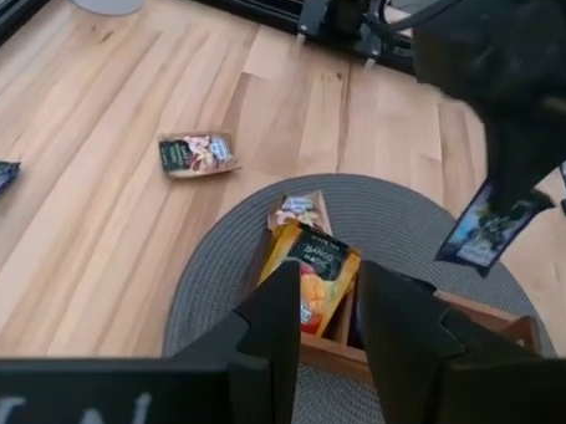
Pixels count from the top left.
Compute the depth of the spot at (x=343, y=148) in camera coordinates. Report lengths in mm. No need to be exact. 482 mm.
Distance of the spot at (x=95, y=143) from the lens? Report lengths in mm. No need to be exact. 399 mm.
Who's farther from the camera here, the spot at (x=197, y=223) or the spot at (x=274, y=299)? The spot at (x=197, y=223).
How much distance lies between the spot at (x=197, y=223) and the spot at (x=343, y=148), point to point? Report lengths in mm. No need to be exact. 204 mm.
